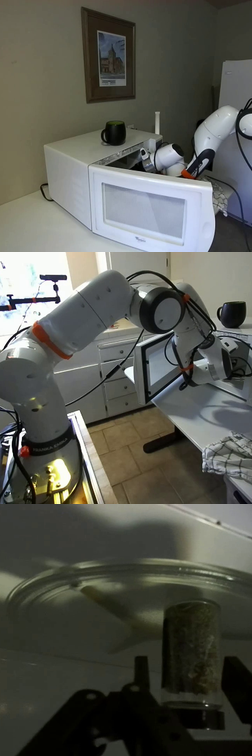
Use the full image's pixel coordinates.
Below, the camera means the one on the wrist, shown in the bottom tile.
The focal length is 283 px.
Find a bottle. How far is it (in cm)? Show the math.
Pixel: (192, 654)
Opposite edges: (189, 602), (193, 728)
Size in pixels = √((193 − 189)² + (728 − 602)²) = 126 px
True size ≈ 9.4 cm
Depth = focal length × true size / size in pixels = 283 × 9.4 / 126 = 21.1 cm
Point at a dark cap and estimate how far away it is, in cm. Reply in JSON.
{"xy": [203, 719], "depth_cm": 19.0}
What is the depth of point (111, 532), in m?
0.14
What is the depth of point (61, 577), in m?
0.19
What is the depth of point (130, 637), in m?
0.32
